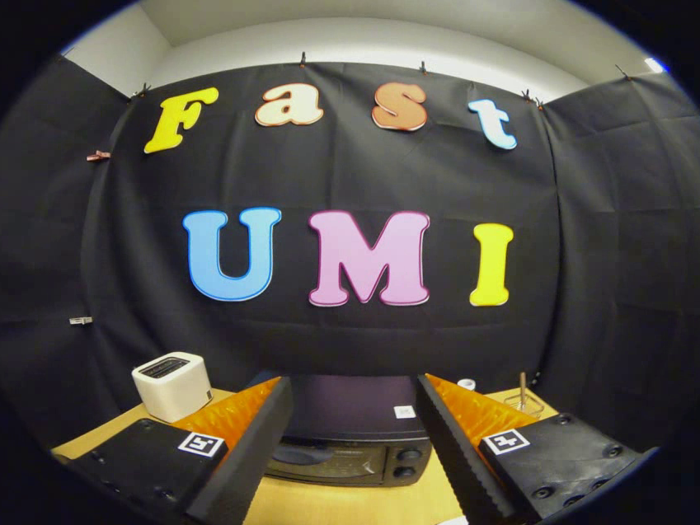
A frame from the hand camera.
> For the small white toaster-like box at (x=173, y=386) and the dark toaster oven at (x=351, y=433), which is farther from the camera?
the small white toaster-like box
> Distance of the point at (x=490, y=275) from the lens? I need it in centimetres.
77.8 cm
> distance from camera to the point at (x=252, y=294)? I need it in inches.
29.3 in
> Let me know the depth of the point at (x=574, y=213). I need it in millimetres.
753 mm
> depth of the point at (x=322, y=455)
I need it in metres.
0.269 m
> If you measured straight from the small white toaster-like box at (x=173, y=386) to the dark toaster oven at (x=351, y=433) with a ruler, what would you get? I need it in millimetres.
445 mm
